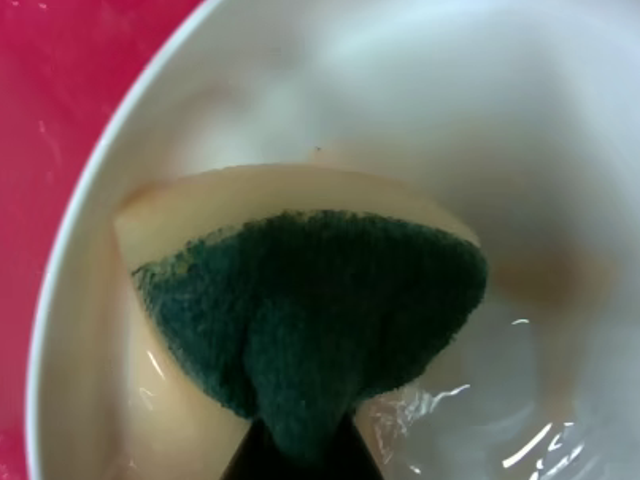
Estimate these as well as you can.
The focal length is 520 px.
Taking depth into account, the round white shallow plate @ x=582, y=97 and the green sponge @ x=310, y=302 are 7 cm apart.
